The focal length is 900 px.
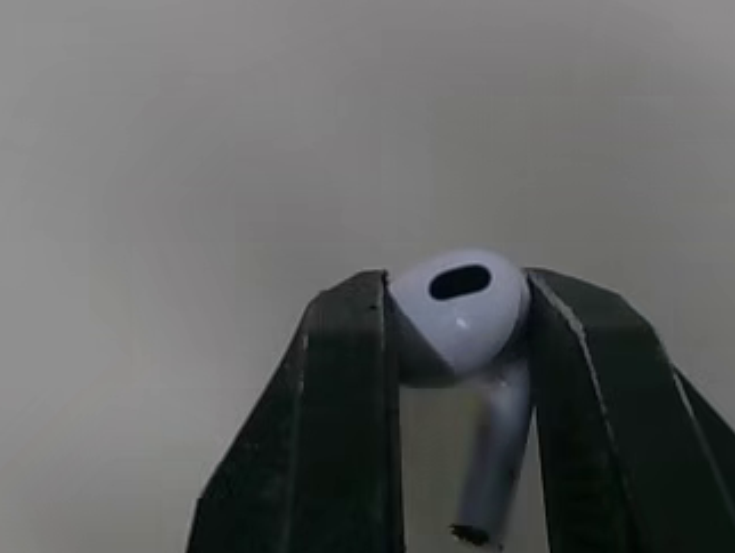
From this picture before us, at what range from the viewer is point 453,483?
0.095 m

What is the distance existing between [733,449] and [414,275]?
3.9 centimetres

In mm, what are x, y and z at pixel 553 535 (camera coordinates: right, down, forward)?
(17, 23, 81)

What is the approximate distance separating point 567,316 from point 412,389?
0.087 feet

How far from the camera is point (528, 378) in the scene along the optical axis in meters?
0.094

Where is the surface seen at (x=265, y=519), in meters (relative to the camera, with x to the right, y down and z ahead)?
(-0.007, 0.017, 0.066)

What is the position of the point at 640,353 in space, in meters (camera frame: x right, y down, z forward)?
(0.023, 0.006, 0.075)

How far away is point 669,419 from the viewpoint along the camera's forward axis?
0.227ft

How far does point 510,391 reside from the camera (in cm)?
9.5

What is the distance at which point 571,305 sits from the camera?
0.084 m

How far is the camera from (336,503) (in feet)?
0.214

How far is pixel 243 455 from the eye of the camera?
0.071 meters

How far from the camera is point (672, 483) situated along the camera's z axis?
65 millimetres

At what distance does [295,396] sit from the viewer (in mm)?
74
